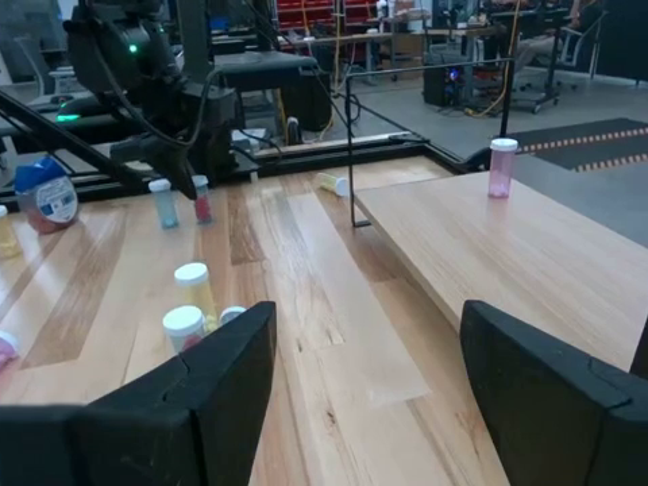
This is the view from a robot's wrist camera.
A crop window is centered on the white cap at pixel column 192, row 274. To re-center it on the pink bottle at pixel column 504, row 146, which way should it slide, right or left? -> right
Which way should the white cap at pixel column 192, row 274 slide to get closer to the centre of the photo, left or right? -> right
